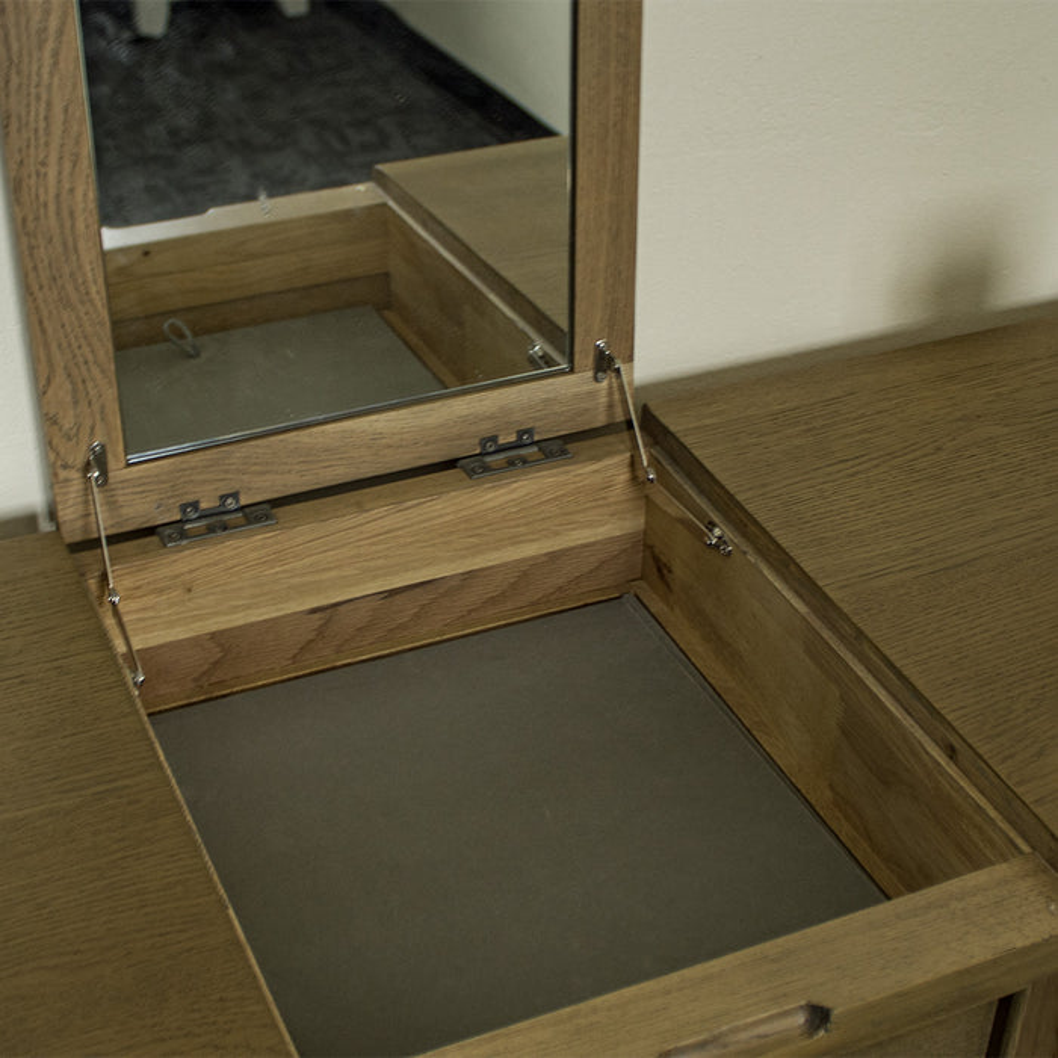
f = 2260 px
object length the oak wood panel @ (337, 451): 0.33 m
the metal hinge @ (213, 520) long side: 0.07 m
